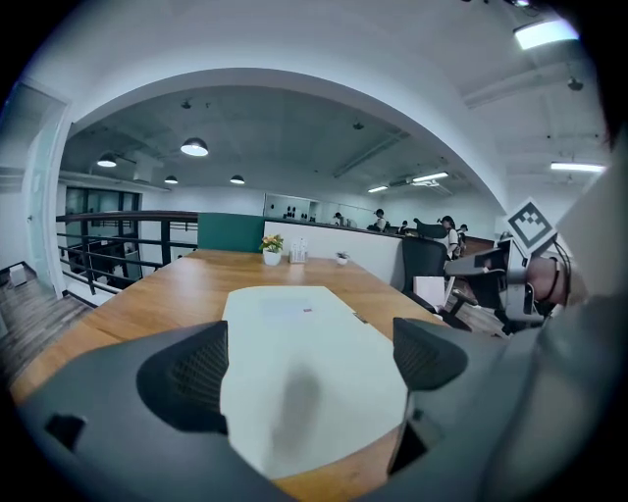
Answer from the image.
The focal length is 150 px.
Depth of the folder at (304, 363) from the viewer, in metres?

0.142 m

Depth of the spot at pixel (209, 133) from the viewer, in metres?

2.884 m

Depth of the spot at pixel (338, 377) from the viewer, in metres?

0.125 m

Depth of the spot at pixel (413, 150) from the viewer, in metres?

2.937 m

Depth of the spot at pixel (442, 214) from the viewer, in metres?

3.916 m

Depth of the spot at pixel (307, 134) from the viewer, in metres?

3.263 m

